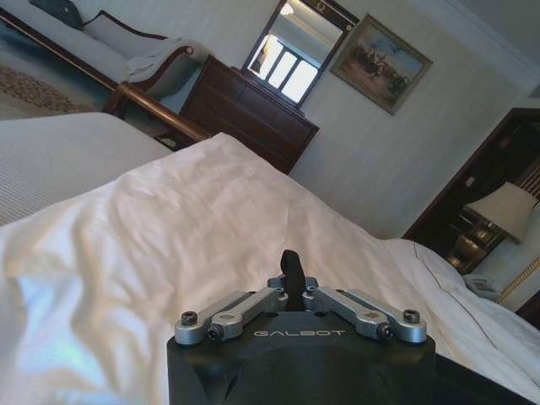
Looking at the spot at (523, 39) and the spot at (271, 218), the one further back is the spot at (523, 39).
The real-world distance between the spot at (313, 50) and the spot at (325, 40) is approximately 14 cm.
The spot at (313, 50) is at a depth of 321 cm.
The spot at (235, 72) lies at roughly 289 cm from the camera.
